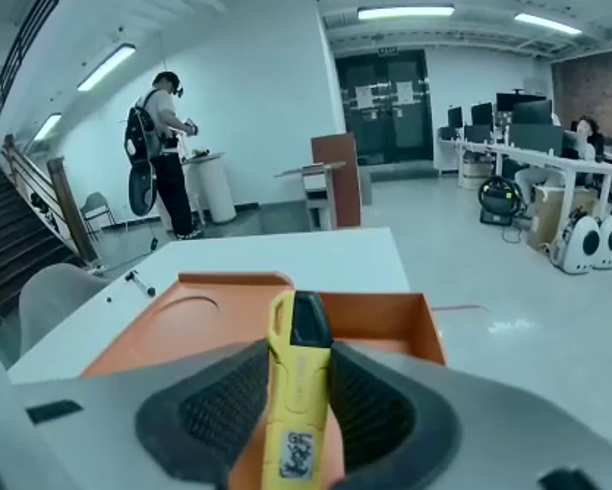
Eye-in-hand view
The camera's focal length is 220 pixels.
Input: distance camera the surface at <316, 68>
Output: Around 1.99m.
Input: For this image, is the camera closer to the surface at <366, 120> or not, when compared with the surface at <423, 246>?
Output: Nope.
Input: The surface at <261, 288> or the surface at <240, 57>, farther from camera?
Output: The surface at <240, 57>.
